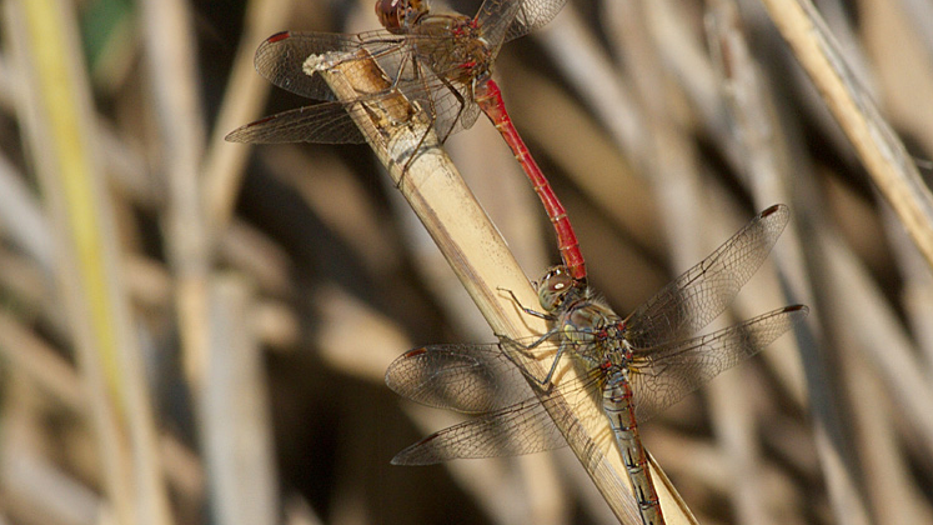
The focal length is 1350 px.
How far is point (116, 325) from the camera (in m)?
0.155
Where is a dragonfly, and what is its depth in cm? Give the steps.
Pixel: (600, 366)
Endpoints: (394, 460), (802, 306)
Size in the image = sqrt((802 - 394)^2 + (460 - 306)^2) = 436 px
Real size: about 4.7 cm
Depth = focal length * real size / size in the image = 1350 * 4.7 / 436 = 14.6 cm
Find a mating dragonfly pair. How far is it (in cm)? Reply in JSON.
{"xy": [567, 303], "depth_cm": 14.3}
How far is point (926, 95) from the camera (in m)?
0.175
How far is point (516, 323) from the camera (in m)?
0.122
